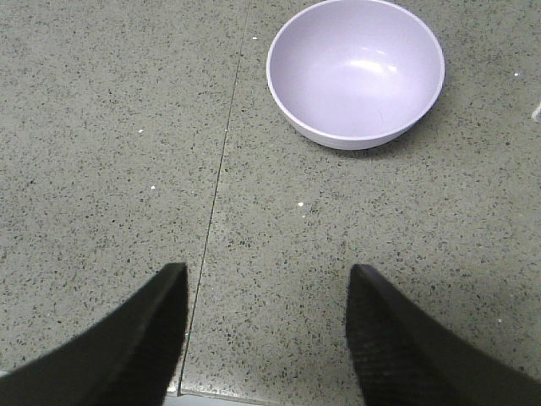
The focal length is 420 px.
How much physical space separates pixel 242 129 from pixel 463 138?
19.1 cm

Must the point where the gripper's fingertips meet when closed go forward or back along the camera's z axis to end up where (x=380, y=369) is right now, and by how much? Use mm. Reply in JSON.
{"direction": "back", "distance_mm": 28}

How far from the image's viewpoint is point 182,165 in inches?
14.66

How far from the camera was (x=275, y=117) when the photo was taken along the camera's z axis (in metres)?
0.380

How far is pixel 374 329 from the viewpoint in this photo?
96 millimetres

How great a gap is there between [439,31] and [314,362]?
1.043ft

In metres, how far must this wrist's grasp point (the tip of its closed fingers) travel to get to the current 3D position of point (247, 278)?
0.213

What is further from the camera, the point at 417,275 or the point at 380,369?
the point at 417,275

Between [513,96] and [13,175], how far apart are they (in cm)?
45.0

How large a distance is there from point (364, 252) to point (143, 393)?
0.268 meters

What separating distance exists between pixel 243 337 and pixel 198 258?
7.1 centimetres

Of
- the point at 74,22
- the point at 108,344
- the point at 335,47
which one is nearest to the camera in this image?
the point at 108,344

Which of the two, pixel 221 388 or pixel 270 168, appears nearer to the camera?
pixel 221 388

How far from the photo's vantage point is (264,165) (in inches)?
14.35

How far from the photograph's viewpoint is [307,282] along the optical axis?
1.064ft

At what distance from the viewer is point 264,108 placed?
0.386 meters

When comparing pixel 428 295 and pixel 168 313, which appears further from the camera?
pixel 428 295

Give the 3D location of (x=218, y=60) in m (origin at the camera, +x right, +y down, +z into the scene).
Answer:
(-0.052, -0.127, 0.413)

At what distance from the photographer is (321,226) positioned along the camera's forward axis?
33.9cm

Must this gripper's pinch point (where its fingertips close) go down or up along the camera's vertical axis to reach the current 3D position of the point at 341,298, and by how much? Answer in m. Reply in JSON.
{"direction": "down", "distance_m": 0.052}

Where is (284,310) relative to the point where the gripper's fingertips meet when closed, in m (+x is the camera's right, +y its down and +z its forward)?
(0.010, 0.061, 0.197)

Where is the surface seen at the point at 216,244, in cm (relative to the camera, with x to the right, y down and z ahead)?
(-4.4, 4.5, 34.2)

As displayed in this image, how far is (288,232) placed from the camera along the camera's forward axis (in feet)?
1.116

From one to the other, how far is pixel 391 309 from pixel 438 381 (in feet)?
0.083

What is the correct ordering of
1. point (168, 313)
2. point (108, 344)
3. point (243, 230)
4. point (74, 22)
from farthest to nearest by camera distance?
point (74, 22) → point (243, 230) → point (168, 313) → point (108, 344)

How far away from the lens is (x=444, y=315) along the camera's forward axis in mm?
307

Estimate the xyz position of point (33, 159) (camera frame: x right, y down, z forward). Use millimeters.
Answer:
(-218, -28, 388)
